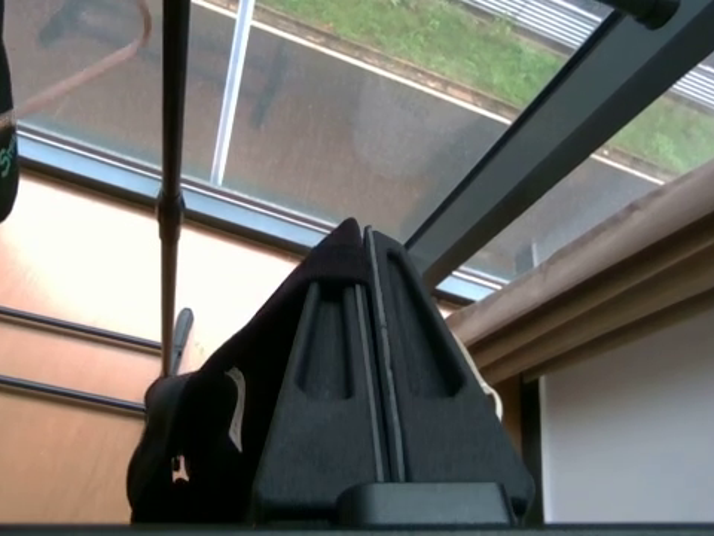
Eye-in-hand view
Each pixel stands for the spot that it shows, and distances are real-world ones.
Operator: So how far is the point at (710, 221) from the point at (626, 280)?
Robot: ~7 in.
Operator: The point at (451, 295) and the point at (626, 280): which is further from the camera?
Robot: The point at (451, 295).
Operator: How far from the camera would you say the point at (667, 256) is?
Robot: ~36 in.
